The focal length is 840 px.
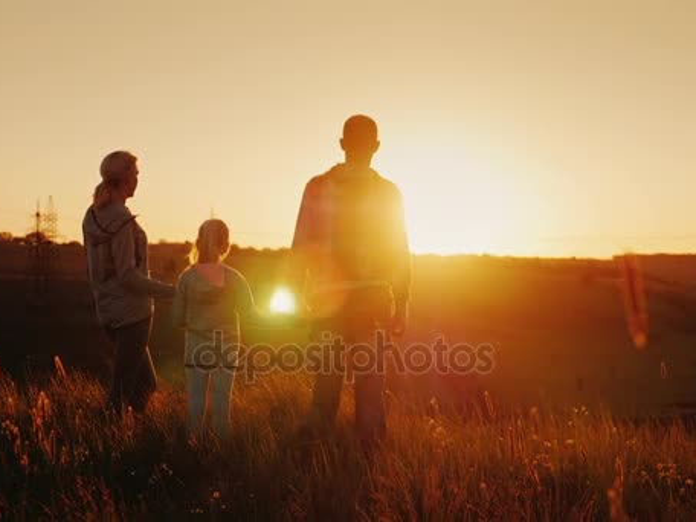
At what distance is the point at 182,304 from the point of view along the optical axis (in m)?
5.93

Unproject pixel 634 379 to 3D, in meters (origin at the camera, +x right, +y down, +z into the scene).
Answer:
(14.92, 6.16, 43.99)

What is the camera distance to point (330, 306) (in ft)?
17.6

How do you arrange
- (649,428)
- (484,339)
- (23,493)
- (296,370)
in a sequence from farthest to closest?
(484,339), (296,370), (649,428), (23,493)

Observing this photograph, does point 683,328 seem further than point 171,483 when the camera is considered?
Yes

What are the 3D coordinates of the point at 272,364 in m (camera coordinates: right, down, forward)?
(-0.93, 1.26, 10.32)

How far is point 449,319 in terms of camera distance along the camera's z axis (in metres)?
61.9

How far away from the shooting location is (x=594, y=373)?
45.5 meters

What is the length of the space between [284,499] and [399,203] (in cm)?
214

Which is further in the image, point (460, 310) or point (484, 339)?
point (460, 310)

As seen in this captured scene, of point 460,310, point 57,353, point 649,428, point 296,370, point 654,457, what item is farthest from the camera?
point 460,310

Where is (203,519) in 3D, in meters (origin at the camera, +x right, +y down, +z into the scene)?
(-0.66, 1.18, 3.85)

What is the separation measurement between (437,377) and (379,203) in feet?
107

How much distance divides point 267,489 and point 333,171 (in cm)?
210

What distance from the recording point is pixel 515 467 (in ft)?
15.1

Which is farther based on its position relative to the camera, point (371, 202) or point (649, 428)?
point (649, 428)

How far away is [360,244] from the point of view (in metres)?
5.36

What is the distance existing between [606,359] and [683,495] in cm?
4845

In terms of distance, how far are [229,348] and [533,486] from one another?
2.45 metres

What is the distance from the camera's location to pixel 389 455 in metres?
4.50

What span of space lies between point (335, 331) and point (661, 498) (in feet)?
7.21

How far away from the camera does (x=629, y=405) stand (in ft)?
110

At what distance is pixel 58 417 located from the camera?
20.3ft
